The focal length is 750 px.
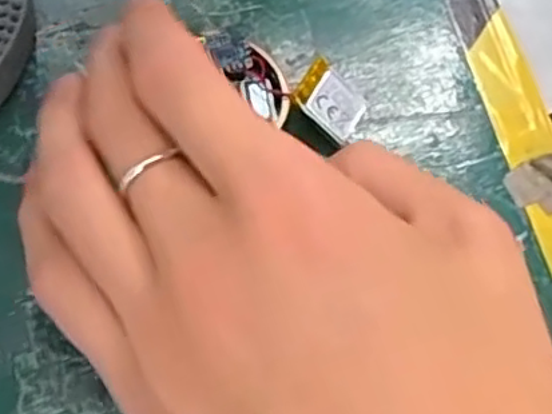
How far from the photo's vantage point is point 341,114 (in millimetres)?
229

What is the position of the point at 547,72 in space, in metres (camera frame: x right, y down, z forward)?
(0.455, -0.237, 1.363)

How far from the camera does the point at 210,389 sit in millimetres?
155

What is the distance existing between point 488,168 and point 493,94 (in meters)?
0.028

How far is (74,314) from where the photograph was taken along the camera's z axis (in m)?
0.167

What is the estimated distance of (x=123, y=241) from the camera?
0.523 feet

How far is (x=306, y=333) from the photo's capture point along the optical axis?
0.147 m

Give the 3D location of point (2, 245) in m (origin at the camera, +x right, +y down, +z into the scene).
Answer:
(-0.077, 0.011, 0.202)

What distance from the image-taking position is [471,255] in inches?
6.78

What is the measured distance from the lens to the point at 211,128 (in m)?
0.156

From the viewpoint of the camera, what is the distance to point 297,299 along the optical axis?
0.146m

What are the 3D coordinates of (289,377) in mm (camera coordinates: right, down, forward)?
(2, 32, 147)

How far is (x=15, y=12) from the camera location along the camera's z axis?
0.729 feet
